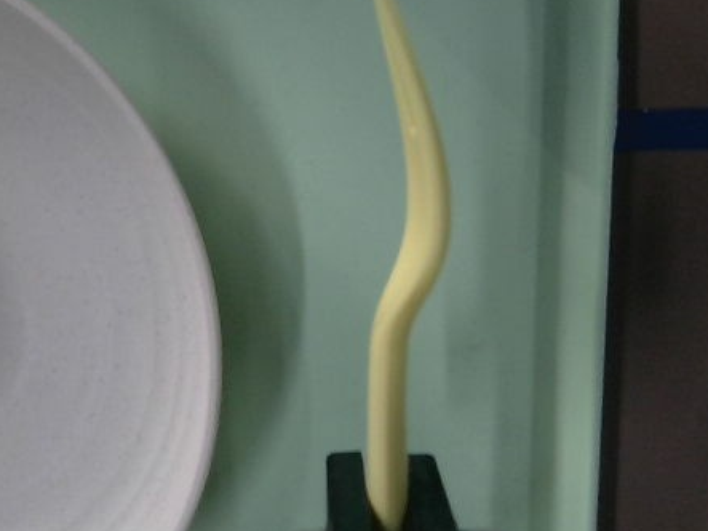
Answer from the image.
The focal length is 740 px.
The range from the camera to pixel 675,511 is 7.5 in.
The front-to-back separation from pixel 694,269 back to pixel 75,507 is 1.2 in.
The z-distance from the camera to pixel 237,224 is 7.7 in.
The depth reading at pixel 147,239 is 7.6 in.
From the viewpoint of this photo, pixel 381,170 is 7.4 in away.
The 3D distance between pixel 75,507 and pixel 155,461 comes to 1.3 in.
